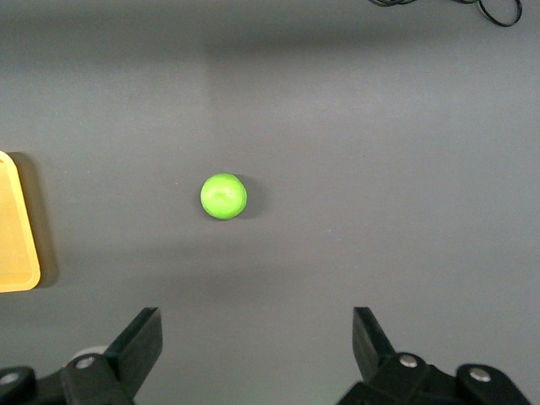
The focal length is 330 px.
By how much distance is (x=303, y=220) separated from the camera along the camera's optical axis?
600 mm

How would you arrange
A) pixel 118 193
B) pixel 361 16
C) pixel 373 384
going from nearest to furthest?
pixel 373 384 < pixel 361 16 < pixel 118 193

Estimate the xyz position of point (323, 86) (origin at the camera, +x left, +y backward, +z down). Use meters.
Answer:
(-0.088, -0.558, -0.201)

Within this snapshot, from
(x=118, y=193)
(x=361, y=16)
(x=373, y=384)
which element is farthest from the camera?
(x=118, y=193)

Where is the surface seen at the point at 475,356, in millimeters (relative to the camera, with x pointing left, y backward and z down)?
(-400, -637, 301)

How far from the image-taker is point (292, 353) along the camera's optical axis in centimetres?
64.8

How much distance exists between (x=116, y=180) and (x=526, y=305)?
80.4 centimetres

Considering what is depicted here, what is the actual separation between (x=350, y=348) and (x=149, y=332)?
59.2 cm

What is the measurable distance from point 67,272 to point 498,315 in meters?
0.84

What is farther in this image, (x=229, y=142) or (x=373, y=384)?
(x=229, y=142)

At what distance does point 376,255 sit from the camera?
23.90 inches

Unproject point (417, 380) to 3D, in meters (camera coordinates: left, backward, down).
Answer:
(-0.043, -0.095, 0.052)

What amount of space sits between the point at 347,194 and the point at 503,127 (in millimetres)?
290

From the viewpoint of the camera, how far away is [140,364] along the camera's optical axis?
0.13m

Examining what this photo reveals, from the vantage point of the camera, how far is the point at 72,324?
0.65 metres

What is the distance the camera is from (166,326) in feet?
2.12

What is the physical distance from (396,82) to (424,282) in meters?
0.37

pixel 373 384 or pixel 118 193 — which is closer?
pixel 373 384

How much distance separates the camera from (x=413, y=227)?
596 millimetres

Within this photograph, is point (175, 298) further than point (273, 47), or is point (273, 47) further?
point (175, 298)

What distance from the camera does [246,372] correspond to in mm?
659

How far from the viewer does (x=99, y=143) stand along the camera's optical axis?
587mm

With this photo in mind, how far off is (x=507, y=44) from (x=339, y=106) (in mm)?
292
